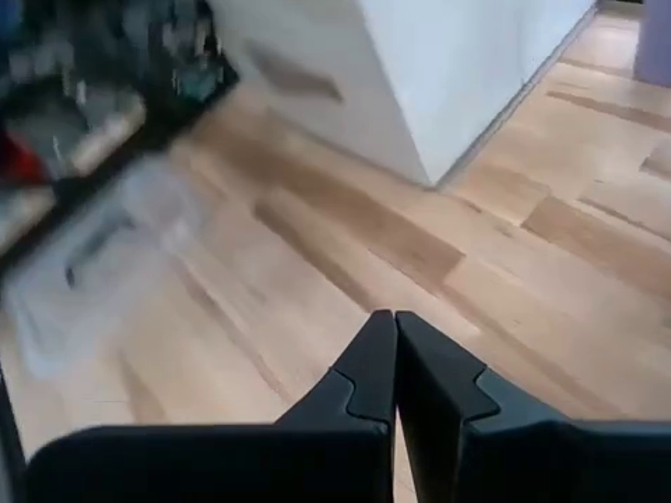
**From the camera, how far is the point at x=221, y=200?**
Maybe 21.0 inches.

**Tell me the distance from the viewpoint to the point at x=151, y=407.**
Its depth is about 16.5 inches.

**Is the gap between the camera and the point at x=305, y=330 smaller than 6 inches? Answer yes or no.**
No

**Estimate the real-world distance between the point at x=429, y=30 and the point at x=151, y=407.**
roughly 15.3 inches

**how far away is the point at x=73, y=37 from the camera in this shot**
15.0 inches.

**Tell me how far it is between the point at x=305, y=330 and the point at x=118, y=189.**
Somewhere around 14.8 inches.

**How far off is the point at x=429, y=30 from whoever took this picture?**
Somewhere near 12.0 inches.

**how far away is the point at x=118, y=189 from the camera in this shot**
Roughly 24.3 inches from the viewpoint.

